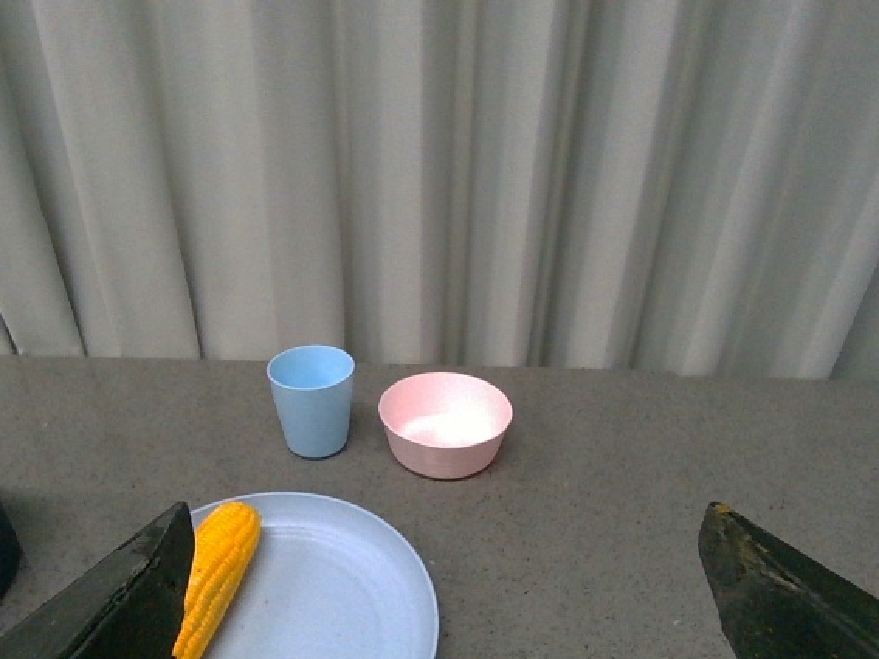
Which way and how far, on each of its three axes, should the hand travel to reach the plate near column 323, row 622? Give it in cm. Leave out the unit. Use signs: + is left and down and forward. [4.9, 27.5, 19.7]
What horizontal-and-vertical displacement aligns the gripper with the corn near column 208, row 596? Give it in cm. Leave out the unit. Count left and down as positive. [11.8, 24.0]
Along the approach direction, how far must the gripper still advance to reach the corn near column 208, row 596? Give it in cm. Leave out the unit. 18.9
